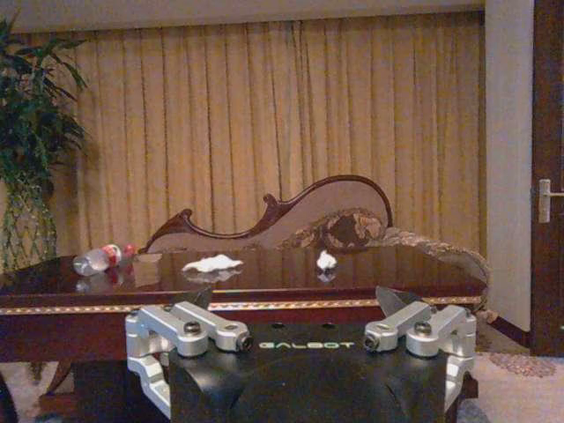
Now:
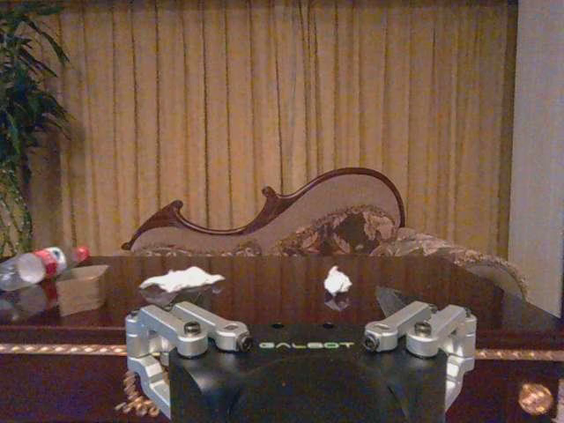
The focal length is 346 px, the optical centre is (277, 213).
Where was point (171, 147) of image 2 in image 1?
[178, 161]
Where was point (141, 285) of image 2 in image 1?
[183, 269]
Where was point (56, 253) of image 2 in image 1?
[115, 248]
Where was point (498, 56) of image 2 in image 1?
[472, 71]
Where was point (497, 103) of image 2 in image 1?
[473, 113]
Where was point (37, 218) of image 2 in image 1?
[59, 229]
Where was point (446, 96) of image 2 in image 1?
[427, 108]
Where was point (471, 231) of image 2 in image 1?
[455, 230]
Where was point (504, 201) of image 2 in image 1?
[484, 201]
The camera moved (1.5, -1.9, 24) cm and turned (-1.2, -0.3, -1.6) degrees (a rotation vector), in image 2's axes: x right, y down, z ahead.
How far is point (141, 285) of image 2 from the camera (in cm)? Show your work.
Match in image 1: (183, 269)
Lens distortion: small
Without the rotation = (183, 269) rotated by (1.2, 0.3, 1.6) degrees = (184, 259)
Disparity in x = 184 − 141 = 43 px
Pixels from centre = 184 − 277 = -93 px
Depth = (focal length × move right − pixels from centre × move ahead) ÷ disparity = (346 × 1.5 − (-93) × 24) ÷ 43 = (519 − (-2232)) ÷ 43 = 2751 ÷ 43 = 64.0 cm
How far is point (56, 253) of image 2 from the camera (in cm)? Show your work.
Match in image 1: (115, 248)
Lens distortion: small
Without the rotation = (115, 248) rotated by (1.2, 0.3, 1.6) degrees = (117, 236)
Disparity in x = 117 − 56 = 61 px
Pixels from centre = 117 − 277 = -160 px
Depth = (focal length × move right − pixels from centre × move ahead) ÷ disparity = (346 × 1.5 − (-160) × 24) ÷ 61 = (519 − (-3840)) ÷ 61 = 4359 ÷ 61 = 71.5 cm
